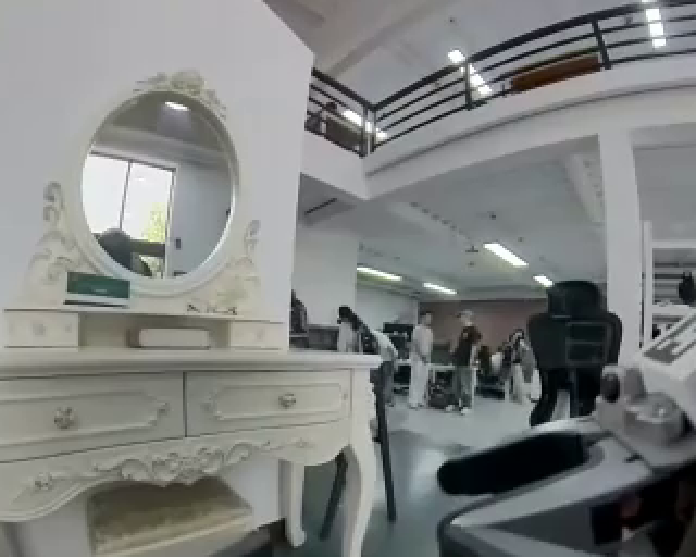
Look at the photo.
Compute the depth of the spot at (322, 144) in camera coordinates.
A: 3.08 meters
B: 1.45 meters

A: 3.08 meters

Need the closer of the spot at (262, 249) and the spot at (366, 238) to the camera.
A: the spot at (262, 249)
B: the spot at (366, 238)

A: the spot at (262, 249)

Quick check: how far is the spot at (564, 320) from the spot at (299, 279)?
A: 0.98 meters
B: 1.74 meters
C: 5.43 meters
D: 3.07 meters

D: 3.07 meters

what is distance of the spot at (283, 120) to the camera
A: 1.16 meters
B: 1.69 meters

A: 1.16 meters

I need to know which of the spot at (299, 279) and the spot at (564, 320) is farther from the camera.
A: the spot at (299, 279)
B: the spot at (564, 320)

A: the spot at (299, 279)

